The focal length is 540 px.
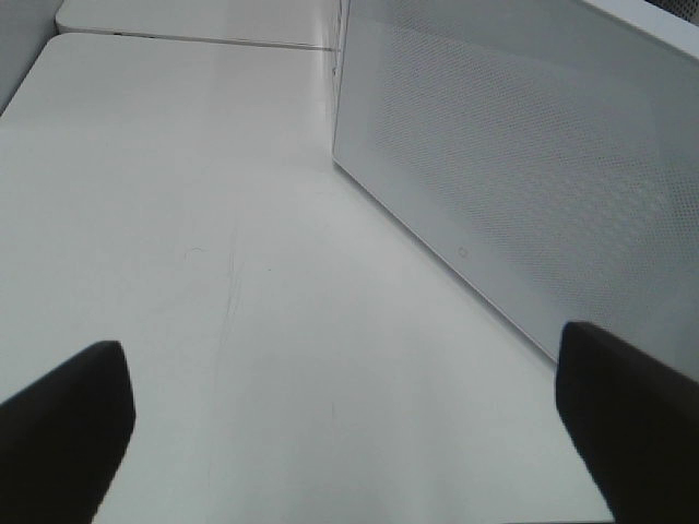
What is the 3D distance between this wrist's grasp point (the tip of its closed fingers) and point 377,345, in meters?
0.307

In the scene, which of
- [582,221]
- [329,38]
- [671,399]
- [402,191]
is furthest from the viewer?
[329,38]

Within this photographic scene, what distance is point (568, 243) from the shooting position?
1.179 feet

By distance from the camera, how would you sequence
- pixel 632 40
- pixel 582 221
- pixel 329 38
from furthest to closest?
pixel 329 38, pixel 582 221, pixel 632 40

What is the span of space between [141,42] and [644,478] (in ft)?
2.374

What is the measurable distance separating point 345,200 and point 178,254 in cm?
16.4

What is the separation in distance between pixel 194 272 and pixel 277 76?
0.306 m

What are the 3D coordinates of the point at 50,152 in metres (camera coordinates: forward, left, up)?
(0.535, 0.292, 0.084)

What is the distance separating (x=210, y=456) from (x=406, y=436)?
0.133 m

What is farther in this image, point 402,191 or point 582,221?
point 402,191

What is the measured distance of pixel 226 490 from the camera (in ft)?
1.127

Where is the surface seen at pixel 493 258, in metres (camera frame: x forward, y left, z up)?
(0.424, -0.114, -0.016)

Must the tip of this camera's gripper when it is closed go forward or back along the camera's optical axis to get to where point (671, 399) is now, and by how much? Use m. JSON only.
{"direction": "back", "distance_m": 0.035}

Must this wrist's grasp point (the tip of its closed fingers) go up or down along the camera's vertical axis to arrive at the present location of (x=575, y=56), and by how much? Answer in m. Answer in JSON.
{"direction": "up", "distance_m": 0.133}

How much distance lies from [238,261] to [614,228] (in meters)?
0.291

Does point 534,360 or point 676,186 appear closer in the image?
point 676,186

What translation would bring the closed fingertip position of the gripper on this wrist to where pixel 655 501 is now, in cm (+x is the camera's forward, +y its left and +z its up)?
(-3.1, -5.1, -1.2)

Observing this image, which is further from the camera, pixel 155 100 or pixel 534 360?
pixel 155 100

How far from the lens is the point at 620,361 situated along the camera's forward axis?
0.324 ft

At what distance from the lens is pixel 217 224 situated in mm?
492

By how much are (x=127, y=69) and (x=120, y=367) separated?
0.607 meters

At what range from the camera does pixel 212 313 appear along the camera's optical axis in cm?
42.9

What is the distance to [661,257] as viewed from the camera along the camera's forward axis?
31.0cm

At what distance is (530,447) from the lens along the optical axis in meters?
0.379

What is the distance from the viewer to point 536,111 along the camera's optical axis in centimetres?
33.7

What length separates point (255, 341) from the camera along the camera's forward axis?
0.415 meters

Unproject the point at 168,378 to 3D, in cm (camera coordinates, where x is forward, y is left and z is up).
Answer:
(39.0, 12.8, -10.1)
